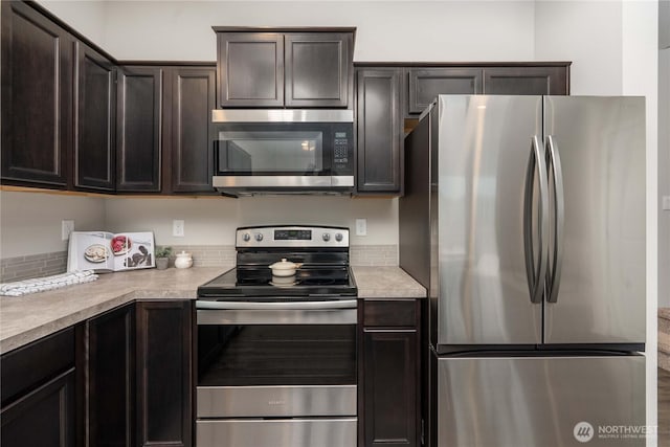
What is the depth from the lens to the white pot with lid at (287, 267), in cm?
192.4
